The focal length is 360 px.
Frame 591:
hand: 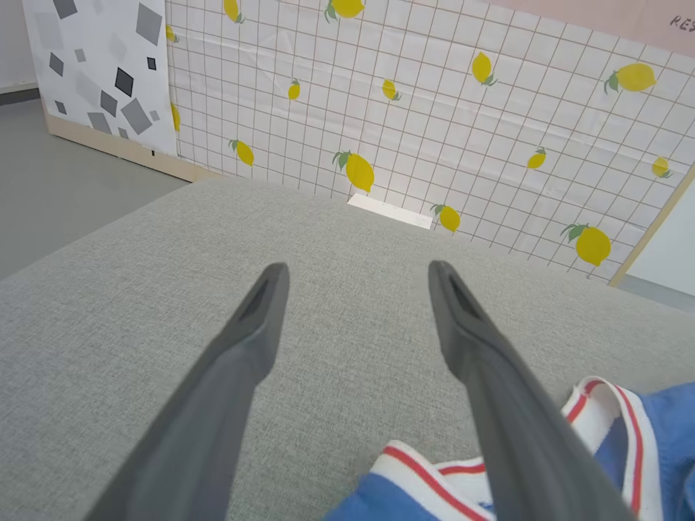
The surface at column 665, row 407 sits 219 mm from the camera.
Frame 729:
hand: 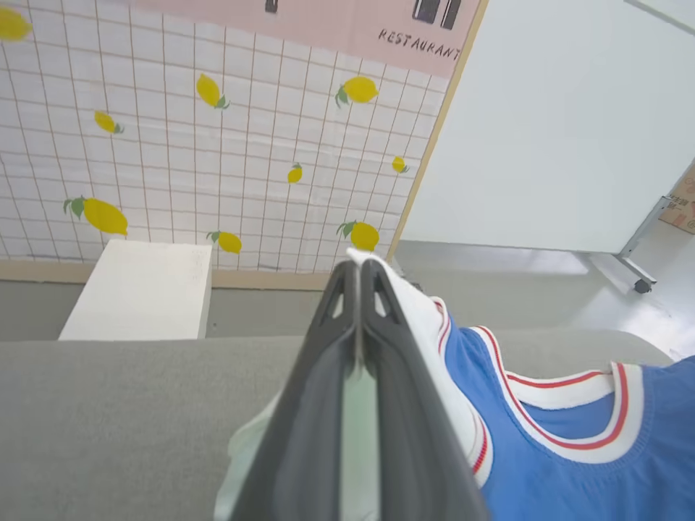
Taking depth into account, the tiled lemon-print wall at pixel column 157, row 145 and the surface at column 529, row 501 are 756 mm apart.
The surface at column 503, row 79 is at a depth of 931 mm.
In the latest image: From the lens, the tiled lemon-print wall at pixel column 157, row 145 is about 668 mm away.
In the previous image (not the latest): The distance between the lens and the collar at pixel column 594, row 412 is 220 mm.
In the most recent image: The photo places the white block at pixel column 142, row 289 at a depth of 698 mm.
